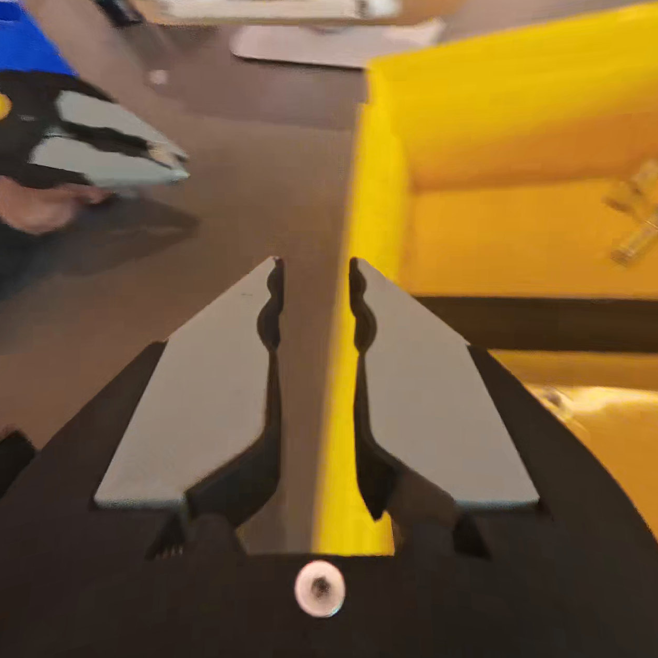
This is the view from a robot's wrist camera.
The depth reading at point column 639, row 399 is 23.3 cm.
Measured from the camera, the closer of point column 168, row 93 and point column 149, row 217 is point column 149, row 217.
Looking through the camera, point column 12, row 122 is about 28.9 cm away.
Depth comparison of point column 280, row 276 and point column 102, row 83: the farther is point column 102, row 83.
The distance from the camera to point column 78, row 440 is 7.2 cm.
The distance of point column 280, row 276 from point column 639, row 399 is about 21.7 cm.
